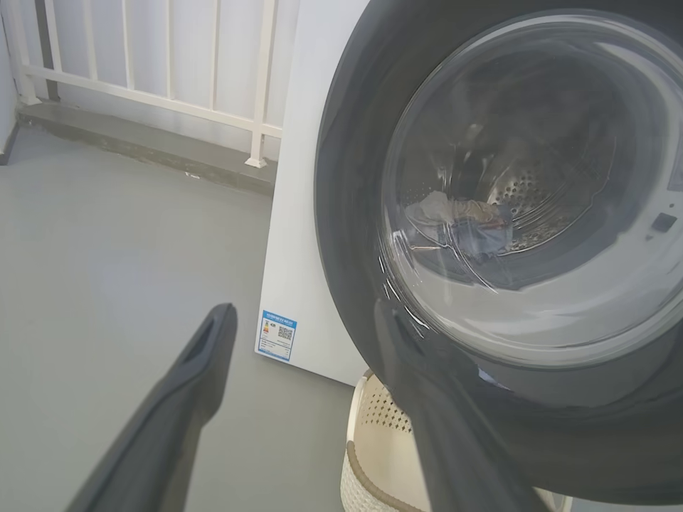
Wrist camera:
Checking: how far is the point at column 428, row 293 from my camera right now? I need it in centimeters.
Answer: approximately 54.7 centimeters
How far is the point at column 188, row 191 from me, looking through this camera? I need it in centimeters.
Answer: approximately 119.8 centimeters
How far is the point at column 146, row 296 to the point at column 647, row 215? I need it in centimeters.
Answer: approximately 89.1 centimeters
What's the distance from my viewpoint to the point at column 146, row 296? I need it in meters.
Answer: approximately 0.762 meters
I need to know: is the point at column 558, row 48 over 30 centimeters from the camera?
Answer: yes
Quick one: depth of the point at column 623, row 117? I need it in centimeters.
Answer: approximately 40.0 centimeters
